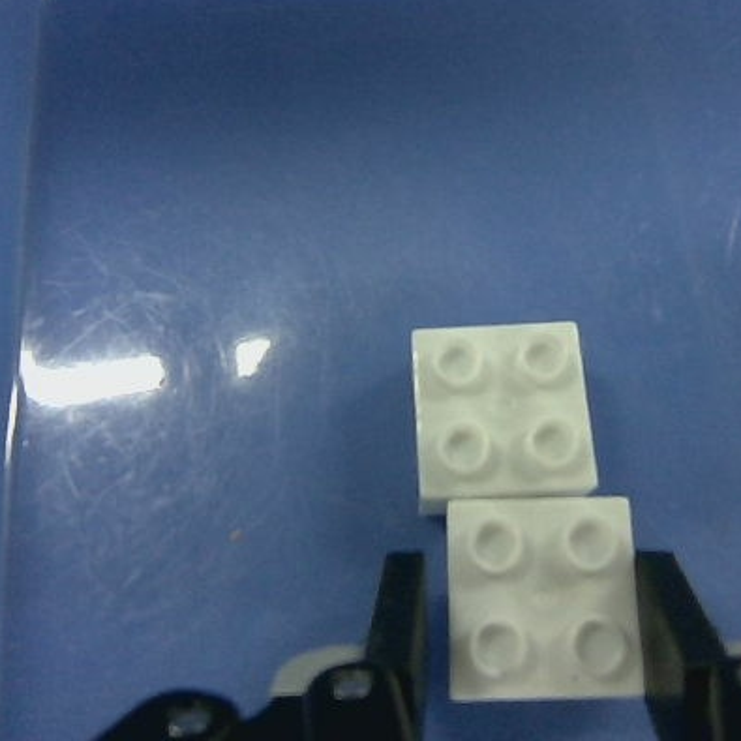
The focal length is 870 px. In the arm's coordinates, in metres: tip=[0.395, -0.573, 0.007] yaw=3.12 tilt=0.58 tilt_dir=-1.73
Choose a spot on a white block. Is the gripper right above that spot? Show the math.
White block: at (543, 589)
Where the gripper would land: (529, 604)
Gap right in the picture ≈ 0.000 m
Gap up in the picture ≈ 0.001 m
Picture right, in the arm's axes = (cos(yaw), sin(yaw)) = (cos(3.12), sin(3.12)) = (-1.000, 0.022)
Picture up, in the arm's axes = (-sin(yaw), cos(yaw)) = (-0.022, -1.000)
Move = gap right * picture right + gap up * picture up = 0.000 * (-1.000, 0.022) + 0.001 * (-0.022, -1.000) = (0.000, -0.001) m
Target = tip + move = (0.395, -0.573) + (0.000, -0.001) = (0.395, -0.574) m
Distance to move = sqrt(0.000^2 + (-0.001)^2) = 0.001 m
Lined up (within 0.02 m)? 0.001 < 0.02, so yes
